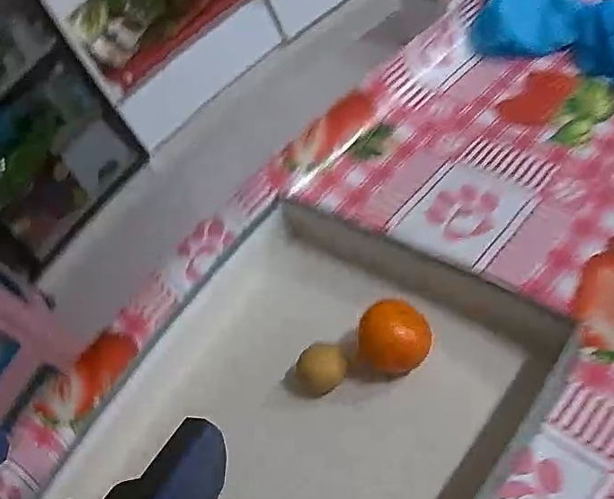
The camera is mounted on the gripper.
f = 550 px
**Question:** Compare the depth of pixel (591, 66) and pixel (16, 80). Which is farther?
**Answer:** Of pixel (591, 66) and pixel (16, 80), the one with the larger depth is pixel (16, 80).

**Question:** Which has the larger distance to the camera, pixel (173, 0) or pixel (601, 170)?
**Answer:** As for pixel (173, 0) and pixel (601, 170), the farther away is pixel (173, 0).

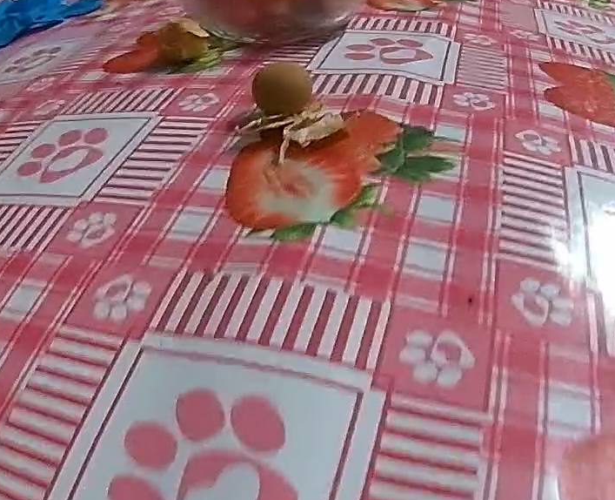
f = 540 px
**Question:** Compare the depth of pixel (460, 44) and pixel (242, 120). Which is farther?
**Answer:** Of pixel (460, 44) and pixel (242, 120), the one with the larger depth is pixel (460, 44).

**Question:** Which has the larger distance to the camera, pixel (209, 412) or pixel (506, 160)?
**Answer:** As for pixel (209, 412) and pixel (506, 160), the farther away is pixel (506, 160).

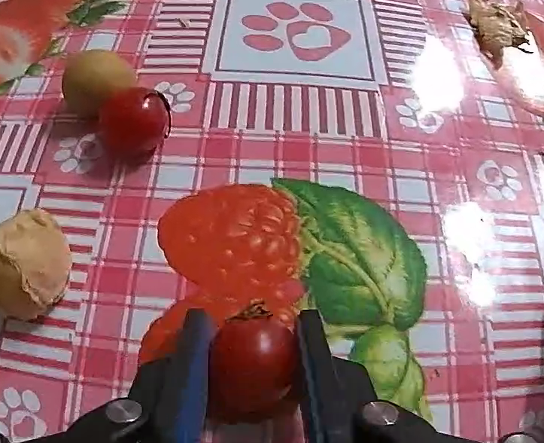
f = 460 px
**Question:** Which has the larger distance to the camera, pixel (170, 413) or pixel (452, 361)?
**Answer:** As for pixel (170, 413) and pixel (452, 361), the farther away is pixel (452, 361).

